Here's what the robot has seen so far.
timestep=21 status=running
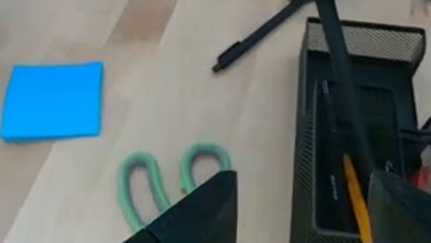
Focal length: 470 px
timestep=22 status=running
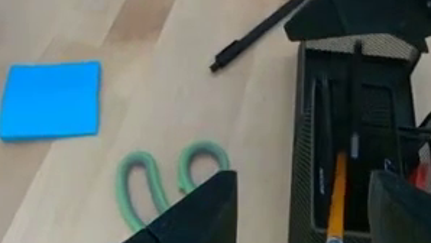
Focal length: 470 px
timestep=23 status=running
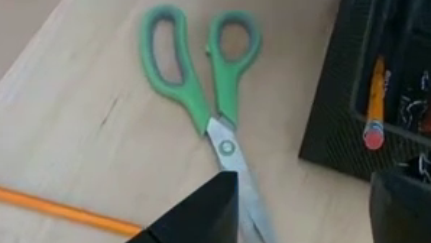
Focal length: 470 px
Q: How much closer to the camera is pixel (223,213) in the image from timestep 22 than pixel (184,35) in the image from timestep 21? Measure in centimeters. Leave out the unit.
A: 36.9
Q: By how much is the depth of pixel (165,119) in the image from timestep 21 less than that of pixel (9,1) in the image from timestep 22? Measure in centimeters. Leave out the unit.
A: 6.8
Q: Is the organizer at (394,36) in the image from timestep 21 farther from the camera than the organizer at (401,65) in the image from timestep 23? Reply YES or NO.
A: YES.
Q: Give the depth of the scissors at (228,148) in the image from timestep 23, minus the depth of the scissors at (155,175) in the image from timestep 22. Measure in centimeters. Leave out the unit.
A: -5.0
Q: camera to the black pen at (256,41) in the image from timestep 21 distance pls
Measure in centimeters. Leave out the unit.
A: 44.7
